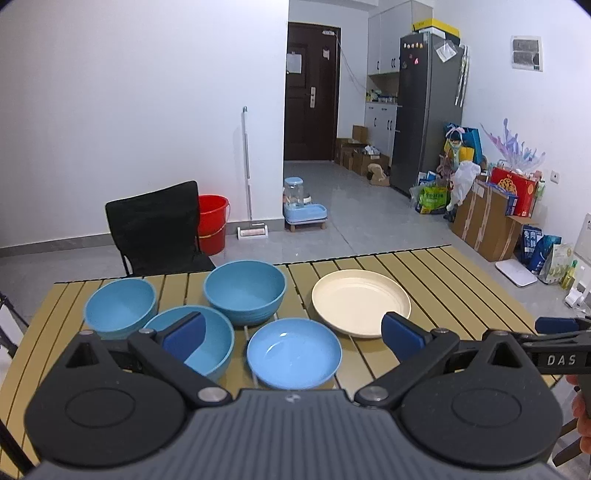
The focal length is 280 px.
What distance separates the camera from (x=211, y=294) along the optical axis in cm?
48.9

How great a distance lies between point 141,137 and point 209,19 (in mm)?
839

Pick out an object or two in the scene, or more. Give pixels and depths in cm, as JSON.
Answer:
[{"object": "blue bowls", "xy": [244, 292], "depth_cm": 54.1}]

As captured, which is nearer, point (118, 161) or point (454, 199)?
point (118, 161)

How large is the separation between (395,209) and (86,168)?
2.511m

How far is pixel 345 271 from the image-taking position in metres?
0.589

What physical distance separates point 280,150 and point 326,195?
1.059 m

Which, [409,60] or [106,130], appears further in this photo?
[409,60]

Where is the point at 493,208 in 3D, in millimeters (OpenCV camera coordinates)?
(1359, -270, 1545)

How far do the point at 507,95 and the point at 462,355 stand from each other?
278.4cm

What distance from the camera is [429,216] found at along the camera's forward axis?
229.0 cm

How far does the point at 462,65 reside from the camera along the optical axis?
78.51 inches

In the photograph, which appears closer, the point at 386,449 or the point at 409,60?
the point at 386,449

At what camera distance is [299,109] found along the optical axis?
361.7 cm

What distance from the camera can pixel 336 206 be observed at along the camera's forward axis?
7.845 ft

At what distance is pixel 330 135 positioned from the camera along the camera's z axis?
153.17 inches

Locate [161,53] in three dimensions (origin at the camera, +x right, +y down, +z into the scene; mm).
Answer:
(-794, -1141, 1184)

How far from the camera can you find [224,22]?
117.5 centimetres
